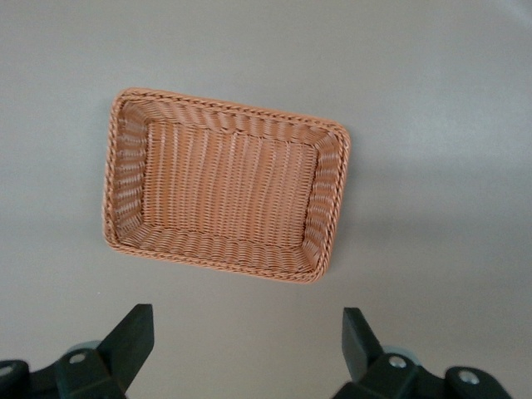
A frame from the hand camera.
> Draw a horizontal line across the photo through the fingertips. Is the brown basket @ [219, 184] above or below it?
above
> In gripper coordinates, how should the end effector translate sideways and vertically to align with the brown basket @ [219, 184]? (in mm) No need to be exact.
72 to the left, 60 up
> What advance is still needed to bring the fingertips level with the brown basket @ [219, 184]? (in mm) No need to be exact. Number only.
371
